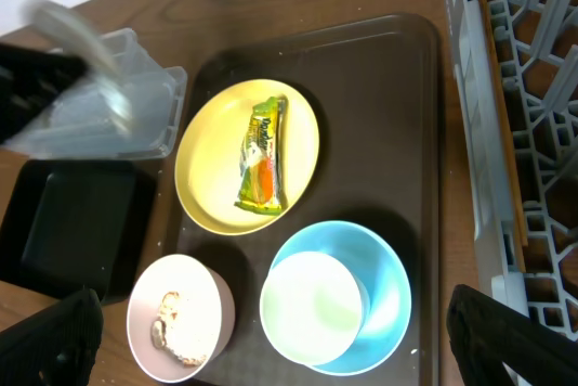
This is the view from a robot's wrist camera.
Operator: Which lateral direction decreases the gripper's distance from the brown tray @ 358,66?
Robot: right
Operator: Based on the image, should the gripper go right or left to line up with the yellow plate @ 207,169?
Robot: left
Operator: Toward which side of the photo does the blue bowl @ 339,239 have to be moved to sit in line with the gripper?
Robot: left
Operator: Vertically in the frame, which direction is the brown tray @ 358,66 from the yellow plate @ 207,169: down or up?
Robot: up
